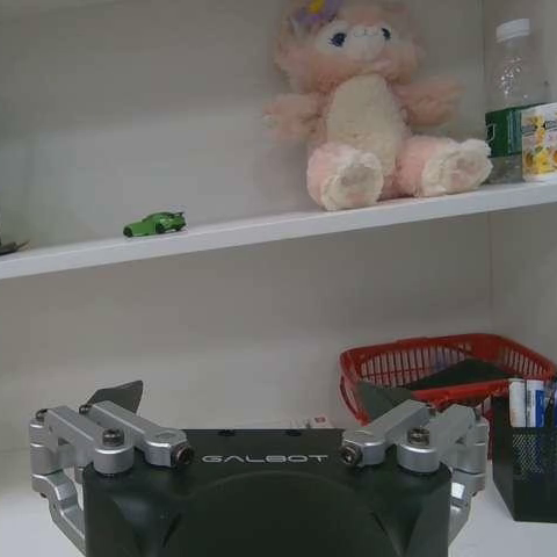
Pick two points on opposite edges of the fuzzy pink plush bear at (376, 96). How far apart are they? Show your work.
True size ~ 23.4 cm
Edge pixels: (266, 112), (456, 85)
Apparent size = sqrt((456 - 266)**2 + (112 - 85)**2) = 192 px
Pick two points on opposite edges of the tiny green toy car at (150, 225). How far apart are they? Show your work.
True size ~ 7.9 cm
Edge pixels: (123, 230), (184, 219)
Apparent size = sqrt((184 - 123)**2 + (230 - 219)**2) = 62 px
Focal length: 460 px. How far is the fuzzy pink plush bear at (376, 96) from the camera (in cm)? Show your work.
Distance = focal length * true size / apparent size = 460 * 23.4 / 192 = 56.1 cm
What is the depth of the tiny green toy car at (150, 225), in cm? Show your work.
Distance = focal length * true size / apparent size = 460 * 7.9 / 62 = 58.6 cm
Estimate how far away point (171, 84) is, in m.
0.662
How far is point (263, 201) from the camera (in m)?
0.691
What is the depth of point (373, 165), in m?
0.470
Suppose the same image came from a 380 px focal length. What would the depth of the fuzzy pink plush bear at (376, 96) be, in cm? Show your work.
Distance = focal length * true size / apparent size = 380 * 23.4 / 192 = 46.3 cm
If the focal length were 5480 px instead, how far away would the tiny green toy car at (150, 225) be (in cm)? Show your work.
Distance = focal length * true size / apparent size = 5480 * 7.9 / 62 = 698.3 cm
